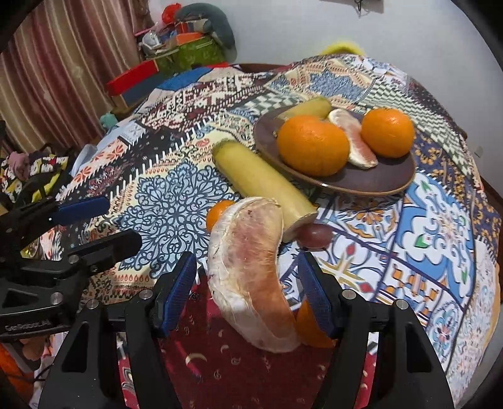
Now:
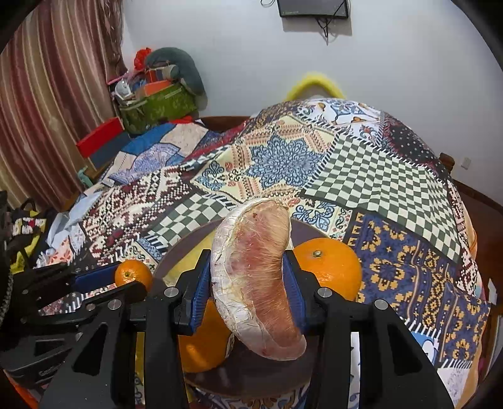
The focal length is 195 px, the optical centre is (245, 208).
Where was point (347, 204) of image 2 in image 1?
hidden
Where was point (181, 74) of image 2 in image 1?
[213, 28]
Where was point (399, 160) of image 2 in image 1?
[422, 107]
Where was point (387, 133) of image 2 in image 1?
[412, 88]
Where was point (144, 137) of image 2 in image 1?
[179, 77]
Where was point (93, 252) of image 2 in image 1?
[169, 125]
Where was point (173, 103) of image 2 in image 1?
[203, 54]
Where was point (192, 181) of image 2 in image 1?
[264, 86]
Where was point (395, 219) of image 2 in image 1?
[423, 130]
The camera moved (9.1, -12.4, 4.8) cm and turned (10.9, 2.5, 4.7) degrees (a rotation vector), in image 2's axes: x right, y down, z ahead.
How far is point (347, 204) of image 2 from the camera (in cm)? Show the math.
Same point in image 1: hidden, so can't triangulate
Depth by eye ≈ 22.5 cm
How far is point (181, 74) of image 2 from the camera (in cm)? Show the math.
Same point in image 1: (213, 28)
Lens distortion: too large to triangulate
Depth by eye ≈ 118.2 cm
